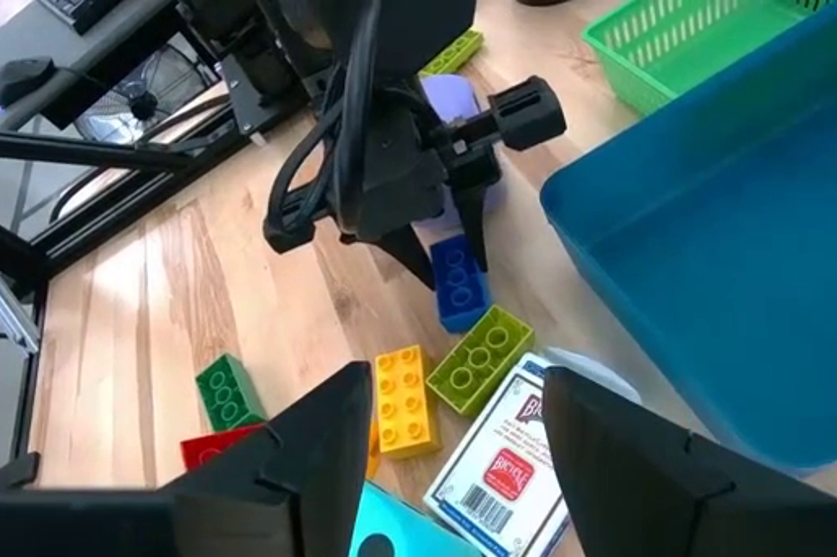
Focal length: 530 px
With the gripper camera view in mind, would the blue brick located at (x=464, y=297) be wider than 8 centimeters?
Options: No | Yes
No
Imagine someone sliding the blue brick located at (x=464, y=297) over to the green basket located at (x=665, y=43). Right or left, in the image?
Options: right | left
right
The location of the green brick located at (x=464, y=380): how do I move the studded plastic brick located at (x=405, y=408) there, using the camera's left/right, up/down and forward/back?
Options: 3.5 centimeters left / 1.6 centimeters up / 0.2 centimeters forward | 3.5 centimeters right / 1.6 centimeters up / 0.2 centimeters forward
3.5 centimeters right / 1.6 centimeters up / 0.2 centimeters forward
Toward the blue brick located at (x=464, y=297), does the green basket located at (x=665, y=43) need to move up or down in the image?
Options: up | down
down
